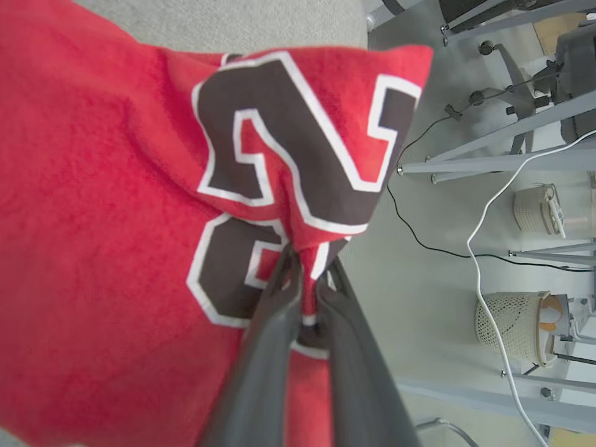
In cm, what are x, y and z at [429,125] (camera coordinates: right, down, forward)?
(54.9, -41.1, 127.1)

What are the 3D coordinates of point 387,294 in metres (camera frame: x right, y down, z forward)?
(0.289, 0.230, 0.991)

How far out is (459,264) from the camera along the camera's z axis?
131.4 cm

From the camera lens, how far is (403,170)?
1.088 metres

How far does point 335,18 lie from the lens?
29.1cm

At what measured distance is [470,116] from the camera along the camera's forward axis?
60.54 inches

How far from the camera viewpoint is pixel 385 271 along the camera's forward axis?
0.999 metres

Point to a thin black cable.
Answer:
(442,251)

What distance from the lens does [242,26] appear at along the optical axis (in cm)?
21.6

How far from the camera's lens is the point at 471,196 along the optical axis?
143.8 centimetres

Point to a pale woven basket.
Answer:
(511,326)

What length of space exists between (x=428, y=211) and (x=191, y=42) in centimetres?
115.6

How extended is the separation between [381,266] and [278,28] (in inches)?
33.64

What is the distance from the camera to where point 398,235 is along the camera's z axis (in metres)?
1.063

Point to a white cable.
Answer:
(472, 236)
